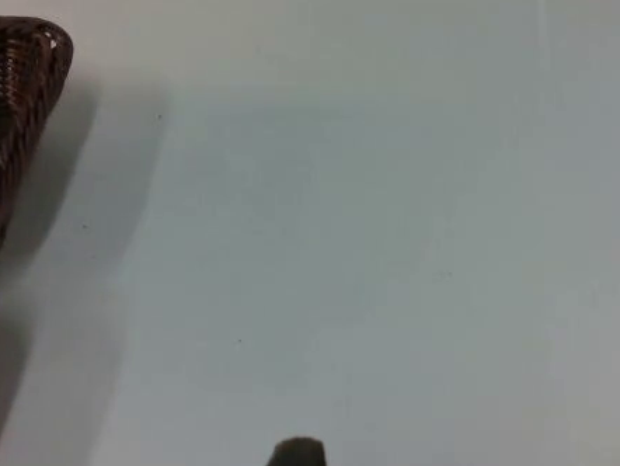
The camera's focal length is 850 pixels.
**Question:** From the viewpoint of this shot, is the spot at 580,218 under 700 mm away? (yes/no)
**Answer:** Yes

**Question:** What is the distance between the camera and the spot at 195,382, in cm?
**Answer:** 45.5 cm

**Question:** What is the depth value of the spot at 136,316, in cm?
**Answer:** 48.9 cm

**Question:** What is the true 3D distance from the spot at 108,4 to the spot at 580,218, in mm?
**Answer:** 410 mm

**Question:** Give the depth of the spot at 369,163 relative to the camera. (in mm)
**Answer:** 560 mm

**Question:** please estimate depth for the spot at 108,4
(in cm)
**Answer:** 70.1 cm

